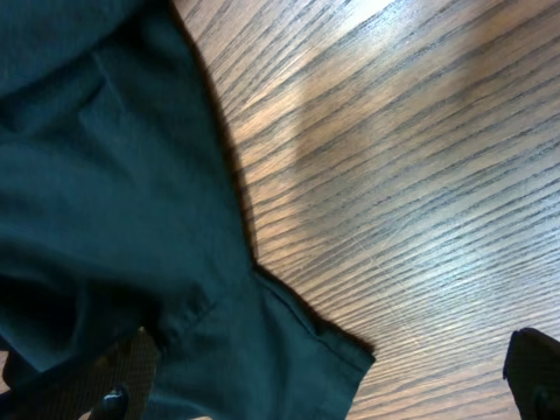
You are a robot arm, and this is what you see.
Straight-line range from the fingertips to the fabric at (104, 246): one hundred fifty-three millimetres.
